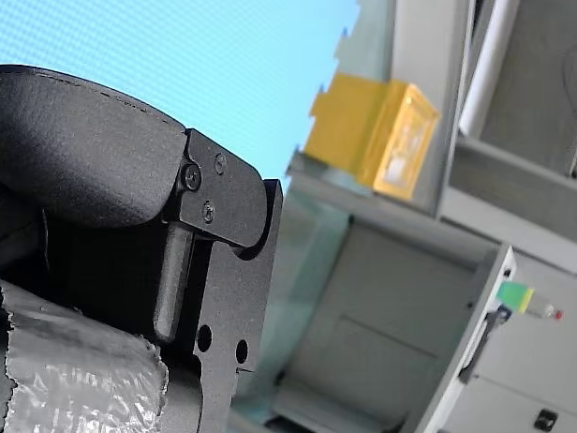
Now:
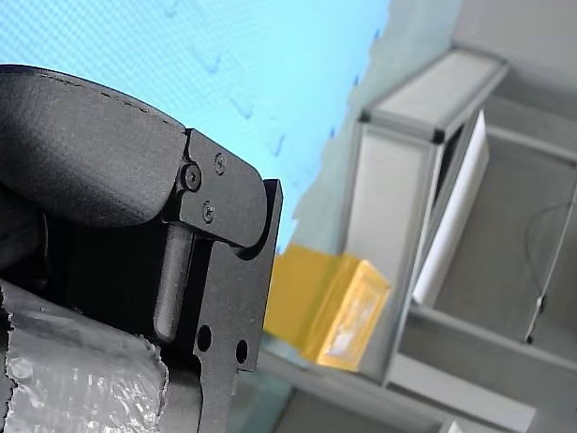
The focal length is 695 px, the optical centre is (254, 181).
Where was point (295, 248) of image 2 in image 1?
[342, 77]
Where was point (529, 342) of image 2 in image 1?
[574, 177]
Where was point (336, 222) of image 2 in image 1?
[380, 53]
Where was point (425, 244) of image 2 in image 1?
[468, 72]
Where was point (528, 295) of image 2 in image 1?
[570, 129]
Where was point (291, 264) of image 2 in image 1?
[341, 92]
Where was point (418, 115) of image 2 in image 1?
out of view
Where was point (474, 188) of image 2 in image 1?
[509, 24]
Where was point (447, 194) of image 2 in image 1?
[484, 27]
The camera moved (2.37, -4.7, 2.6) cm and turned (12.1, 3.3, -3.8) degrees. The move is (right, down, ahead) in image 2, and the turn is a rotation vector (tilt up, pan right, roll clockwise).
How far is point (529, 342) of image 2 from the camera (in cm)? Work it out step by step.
Match in image 1: (574, 177)
Lens distortion: too large to triangulate
Estimated depth ≈ 181.6 cm
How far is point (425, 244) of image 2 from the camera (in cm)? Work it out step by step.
Match in image 1: (468, 72)
Lens distortion: too large to triangulate
Estimated depth ≈ 177.9 cm
